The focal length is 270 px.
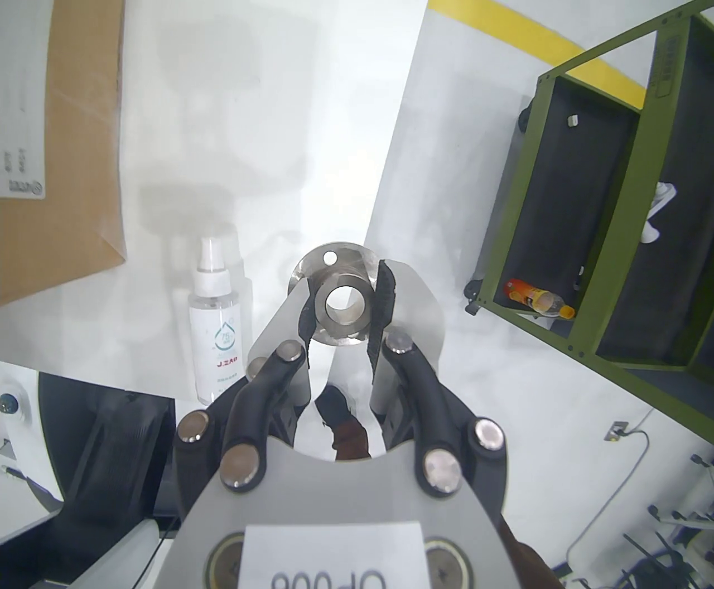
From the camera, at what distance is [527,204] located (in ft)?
2.443

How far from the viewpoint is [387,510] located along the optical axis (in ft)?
0.170

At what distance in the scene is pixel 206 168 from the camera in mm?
213

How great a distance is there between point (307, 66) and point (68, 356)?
33.5cm

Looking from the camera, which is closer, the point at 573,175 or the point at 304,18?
the point at 304,18

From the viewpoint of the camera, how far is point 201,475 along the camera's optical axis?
0.061 m

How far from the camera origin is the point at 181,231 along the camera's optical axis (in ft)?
0.734

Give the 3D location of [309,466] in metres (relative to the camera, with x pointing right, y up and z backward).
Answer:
(-0.009, -0.040, -0.059)

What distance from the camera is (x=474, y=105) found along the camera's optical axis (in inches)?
30.16

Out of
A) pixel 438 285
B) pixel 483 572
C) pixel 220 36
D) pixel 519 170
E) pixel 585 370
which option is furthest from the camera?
pixel 585 370

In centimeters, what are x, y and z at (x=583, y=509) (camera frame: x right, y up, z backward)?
(136.9, -129.7, -137.9)

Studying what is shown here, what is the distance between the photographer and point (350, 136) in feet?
0.706

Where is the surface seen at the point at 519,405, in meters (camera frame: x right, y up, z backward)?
(0.722, -0.507, -1.093)

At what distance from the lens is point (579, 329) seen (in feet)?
1.666

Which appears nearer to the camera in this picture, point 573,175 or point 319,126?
point 319,126

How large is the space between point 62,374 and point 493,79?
1.120 m

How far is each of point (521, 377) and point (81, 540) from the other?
1380 millimetres

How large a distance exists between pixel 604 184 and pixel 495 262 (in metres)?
0.427

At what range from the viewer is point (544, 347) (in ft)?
3.395

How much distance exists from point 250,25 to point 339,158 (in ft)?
0.379

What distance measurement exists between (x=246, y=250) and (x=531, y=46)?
3.515 ft

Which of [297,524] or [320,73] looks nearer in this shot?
[297,524]

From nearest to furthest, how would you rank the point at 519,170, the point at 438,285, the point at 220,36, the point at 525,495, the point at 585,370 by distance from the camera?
the point at 220,36 → the point at 519,170 → the point at 438,285 → the point at 585,370 → the point at 525,495
